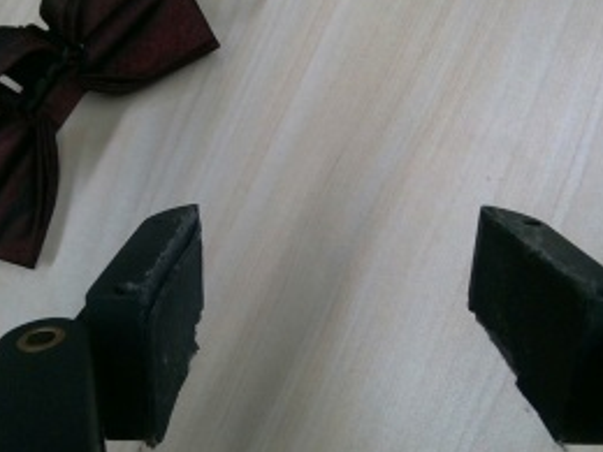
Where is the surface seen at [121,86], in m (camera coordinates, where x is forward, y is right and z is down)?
(0.177, -0.064, -0.050)

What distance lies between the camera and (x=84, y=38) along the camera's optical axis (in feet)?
0.55

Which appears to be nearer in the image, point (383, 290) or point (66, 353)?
point (66, 353)

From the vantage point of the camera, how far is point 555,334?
77mm

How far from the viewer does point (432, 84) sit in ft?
0.61

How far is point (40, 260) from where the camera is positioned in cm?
17.6

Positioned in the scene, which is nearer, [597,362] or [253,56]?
[597,362]

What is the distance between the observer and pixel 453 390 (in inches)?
6.89

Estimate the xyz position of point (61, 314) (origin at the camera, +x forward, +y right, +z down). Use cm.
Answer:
(17.5, -8.4, 3.1)

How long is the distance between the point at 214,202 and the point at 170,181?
0.058 ft

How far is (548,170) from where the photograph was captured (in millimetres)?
184

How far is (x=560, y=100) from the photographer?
187 millimetres

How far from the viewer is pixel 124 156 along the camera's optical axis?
0.594 feet

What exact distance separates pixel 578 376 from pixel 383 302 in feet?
0.35

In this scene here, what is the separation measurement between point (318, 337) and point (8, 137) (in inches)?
4.94

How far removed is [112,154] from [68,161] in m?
0.02
